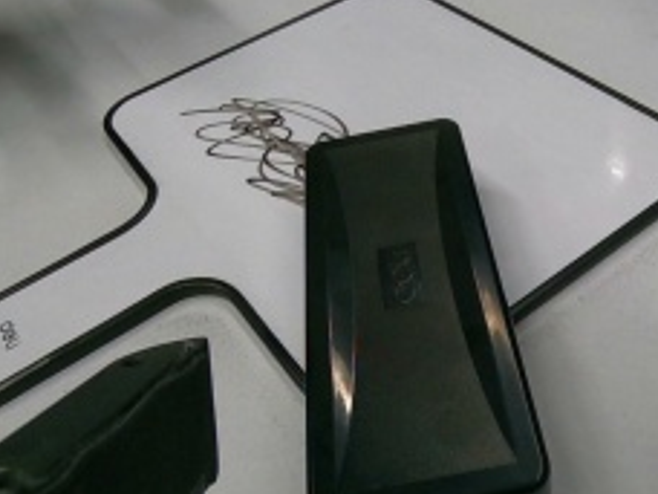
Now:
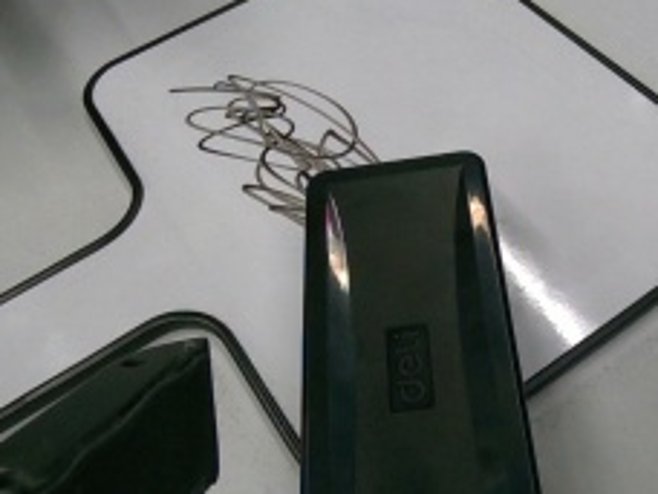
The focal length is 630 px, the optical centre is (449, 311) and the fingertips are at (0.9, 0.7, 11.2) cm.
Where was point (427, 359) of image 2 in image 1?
[415, 268]
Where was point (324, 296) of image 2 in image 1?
[321, 230]
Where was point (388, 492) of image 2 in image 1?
[384, 369]
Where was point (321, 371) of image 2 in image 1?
[321, 288]
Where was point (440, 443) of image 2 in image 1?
[430, 327]
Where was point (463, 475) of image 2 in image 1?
[452, 348]
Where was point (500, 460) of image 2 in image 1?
[485, 335]
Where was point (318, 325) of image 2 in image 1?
[317, 253]
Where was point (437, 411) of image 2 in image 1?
[426, 305]
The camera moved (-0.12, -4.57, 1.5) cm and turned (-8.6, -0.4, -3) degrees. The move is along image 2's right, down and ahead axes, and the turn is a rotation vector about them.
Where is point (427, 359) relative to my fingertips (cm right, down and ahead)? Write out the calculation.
In image 1: (415, 268)
Lens distortion: small
With the camera's turn undone = (415, 268) rotated by (8.6, 0.4, 3) degrees = (424, 170)
Shift in y = 170 - 359 = -189 px
Pixels from centre = 170 - 311 = -141 px
Depth = (focal length * move down - pixels from centre * move ahead) / shift = (630 * (-4.57) - (-141) * 1.5) / (-189) = (-2879.1 - (-211.5)) / (-189) = -2667.6 / (-189) = 14.1 cm
Right of the camera = (x - centre x) * depth / focal length = (427 - 449) * 14.1 / 630 = -0.5 cm
Down from the camera = (y - centre y) * depth / focal length = (359 - 311) * 14.1 / 630 = 1.1 cm
From the fingertips = (right, down, depth) - fingertips = (-0.5, 1.1, 14.1) - (0.9, 0.7, 11.2) = (-1.4, 0.4, 2.9) cm
Between the fingers? no
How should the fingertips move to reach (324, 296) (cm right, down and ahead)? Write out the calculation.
In image 1: (321, 230)
Lens distortion: small
With the camera's turn undone = (321, 230) rotated by (8.6, 0.4, 3) degrees = (329, 125)
Shift in y = 125 - 296 = -171 px
Pixels from centre = 125 - 311 = -186 px
Depth = (focal length * move down - pixels from centre * move ahead) / shift = (630 * (-4.57) - (-186) * 1.5) / (-171) = (-2879.1 - (-279)) / (-171) = -2600.1 / (-171) = 15.2 cm
Right of the camera = (x - centre x) * depth / focal length = (324 - 449) * 15.2 / 630 = -3.0 cm
Down from the camera = (y - centre y) * depth / focal length = (296 - 311) * 15.2 / 630 = -0.4 cm
From the fingertips = (right, down, depth) - fingertips = (-3.0, -0.4, 15.2) - (0.9, 0.7, 11.2) = (-3.9, -1.1, 4.0) cm
Between the fingers? no
